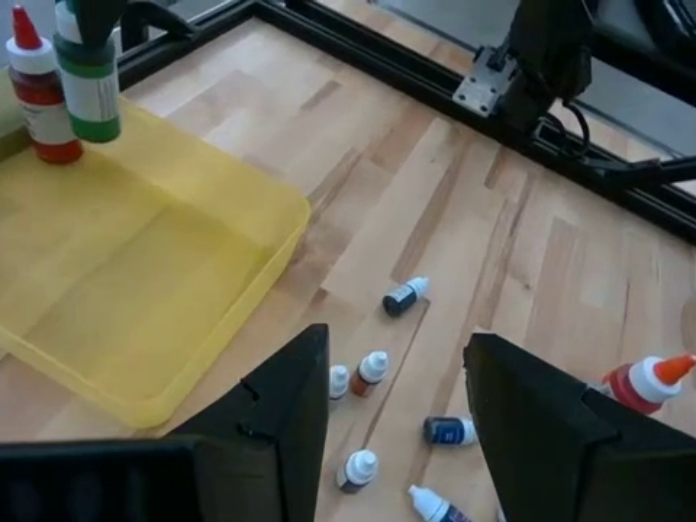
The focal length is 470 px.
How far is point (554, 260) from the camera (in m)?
0.483
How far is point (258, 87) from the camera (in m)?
0.521
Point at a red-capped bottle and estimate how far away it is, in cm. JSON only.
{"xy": [32, 64], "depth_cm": 32.0}
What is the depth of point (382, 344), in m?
0.369
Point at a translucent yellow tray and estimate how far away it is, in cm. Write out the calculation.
Location: (106, 261)
Edge pixels: (30, 364), (172, 127)
Size in the image = √((172 − 30)² + (364 − 127)²) = 276 px
Real size ≈ 19.3 cm
Depth = focal length × real size ÷ size in the image = 470 × 19.3 ÷ 276 = 32.9 cm
